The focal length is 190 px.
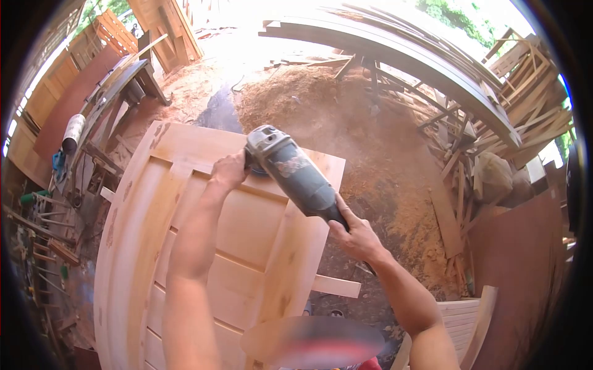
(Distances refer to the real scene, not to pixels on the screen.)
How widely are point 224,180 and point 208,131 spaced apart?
1.225 feet

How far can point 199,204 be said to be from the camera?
34.0 cm

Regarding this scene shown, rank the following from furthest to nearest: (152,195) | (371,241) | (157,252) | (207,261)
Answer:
1. (152,195)
2. (157,252)
3. (371,241)
4. (207,261)

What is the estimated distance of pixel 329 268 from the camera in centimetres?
131.3

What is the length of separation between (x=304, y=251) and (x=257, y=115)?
1.53 m

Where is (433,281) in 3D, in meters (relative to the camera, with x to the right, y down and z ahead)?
(1.335, 0.884, 1.259)

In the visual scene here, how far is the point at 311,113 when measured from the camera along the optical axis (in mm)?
1474

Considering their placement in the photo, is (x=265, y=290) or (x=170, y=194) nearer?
(x=265, y=290)

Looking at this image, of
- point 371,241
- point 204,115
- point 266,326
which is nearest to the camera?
point 371,241

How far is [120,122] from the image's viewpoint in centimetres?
183.4

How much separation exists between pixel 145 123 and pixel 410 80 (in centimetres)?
378.8

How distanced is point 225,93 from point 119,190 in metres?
1.88

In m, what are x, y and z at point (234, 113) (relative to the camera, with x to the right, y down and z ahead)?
(-0.624, -0.812, 1.887)

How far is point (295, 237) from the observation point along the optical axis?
52.0 centimetres

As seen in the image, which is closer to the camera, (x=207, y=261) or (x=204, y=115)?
(x=207, y=261)

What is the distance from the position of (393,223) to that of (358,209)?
336 mm

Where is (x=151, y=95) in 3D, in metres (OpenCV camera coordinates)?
(-1.729, -1.135, 1.639)

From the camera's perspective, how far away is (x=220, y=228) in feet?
1.76

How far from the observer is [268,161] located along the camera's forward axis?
0.45 m

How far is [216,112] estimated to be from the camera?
1.90m

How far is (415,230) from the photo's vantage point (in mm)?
1382

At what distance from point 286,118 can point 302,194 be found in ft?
4.10

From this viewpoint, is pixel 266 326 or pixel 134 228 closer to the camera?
pixel 266 326
